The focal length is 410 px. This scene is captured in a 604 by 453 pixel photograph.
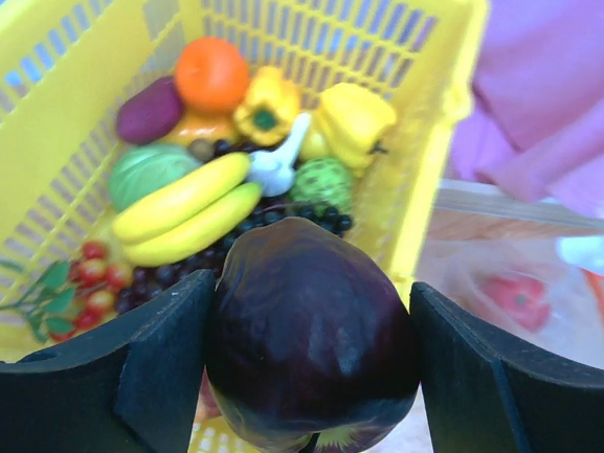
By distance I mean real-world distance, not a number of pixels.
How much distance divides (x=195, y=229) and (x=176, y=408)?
29.8cm

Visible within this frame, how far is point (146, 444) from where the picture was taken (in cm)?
8.9

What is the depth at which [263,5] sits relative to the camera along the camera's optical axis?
434 mm

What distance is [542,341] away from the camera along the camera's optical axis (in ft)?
1.609

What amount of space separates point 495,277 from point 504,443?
19.43 inches

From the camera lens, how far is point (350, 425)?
10.8 cm

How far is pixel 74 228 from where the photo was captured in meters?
0.417

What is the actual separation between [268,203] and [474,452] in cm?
37.6

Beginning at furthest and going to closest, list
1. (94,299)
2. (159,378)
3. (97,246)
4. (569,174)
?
(97,246) > (94,299) > (569,174) > (159,378)

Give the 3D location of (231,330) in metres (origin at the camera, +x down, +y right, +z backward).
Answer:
(0.030, -0.020, -0.117)

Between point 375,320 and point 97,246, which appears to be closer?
point 375,320

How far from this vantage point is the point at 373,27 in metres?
0.409

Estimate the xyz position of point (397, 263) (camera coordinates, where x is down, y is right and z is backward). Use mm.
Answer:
(22, 58, -248)

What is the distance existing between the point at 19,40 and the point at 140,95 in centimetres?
13.2

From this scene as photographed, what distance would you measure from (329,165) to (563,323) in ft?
1.192

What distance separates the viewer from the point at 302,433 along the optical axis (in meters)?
0.106

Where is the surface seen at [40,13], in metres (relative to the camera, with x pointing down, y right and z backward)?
(-0.152, -0.186, -0.296)

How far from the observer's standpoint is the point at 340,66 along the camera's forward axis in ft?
1.507

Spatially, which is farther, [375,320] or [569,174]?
[569,174]

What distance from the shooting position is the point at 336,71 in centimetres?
46.7

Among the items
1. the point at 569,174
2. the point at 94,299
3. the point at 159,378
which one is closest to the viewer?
the point at 159,378

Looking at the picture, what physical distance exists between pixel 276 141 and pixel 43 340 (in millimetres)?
309

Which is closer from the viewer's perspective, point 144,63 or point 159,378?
point 159,378
